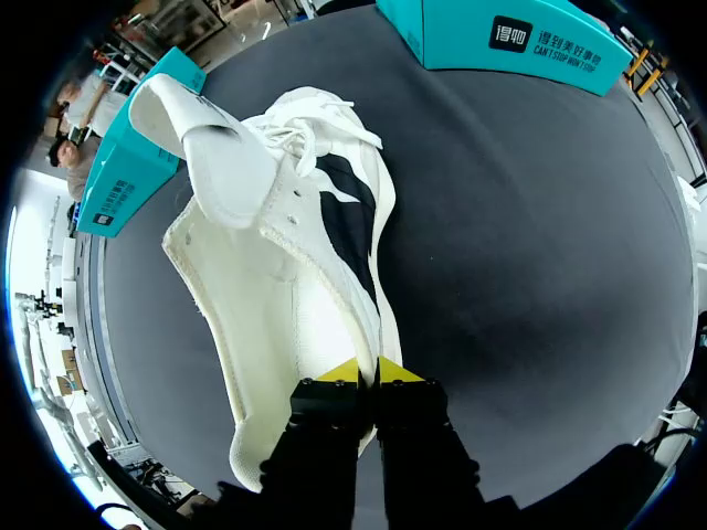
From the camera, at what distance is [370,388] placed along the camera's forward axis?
96mm

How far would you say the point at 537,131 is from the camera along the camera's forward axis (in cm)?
17.5

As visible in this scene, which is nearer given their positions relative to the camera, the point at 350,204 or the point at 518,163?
the point at 350,204

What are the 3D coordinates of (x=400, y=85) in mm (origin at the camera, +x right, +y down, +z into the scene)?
(34, -215, 203)

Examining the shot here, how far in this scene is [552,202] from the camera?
171mm

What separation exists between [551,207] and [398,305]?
0.181 m

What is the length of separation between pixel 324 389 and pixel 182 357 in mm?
299

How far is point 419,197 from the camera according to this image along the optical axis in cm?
19.2

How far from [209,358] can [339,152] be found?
0.270m

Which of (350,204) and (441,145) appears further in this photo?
(441,145)

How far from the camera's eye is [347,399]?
0.242 feet

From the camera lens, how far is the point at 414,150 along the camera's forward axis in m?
0.196

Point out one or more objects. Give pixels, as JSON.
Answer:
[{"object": "white lace-up shoe", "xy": [277, 277]}, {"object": "broad white tongue", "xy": [204, 137]}]

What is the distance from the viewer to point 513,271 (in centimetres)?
17.5

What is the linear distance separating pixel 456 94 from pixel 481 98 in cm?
2.9

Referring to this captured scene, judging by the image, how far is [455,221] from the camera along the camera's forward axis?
0.611 ft

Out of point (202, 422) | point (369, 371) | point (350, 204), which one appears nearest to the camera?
point (369, 371)

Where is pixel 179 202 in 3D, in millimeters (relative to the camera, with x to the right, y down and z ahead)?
(-285, -103, 248)
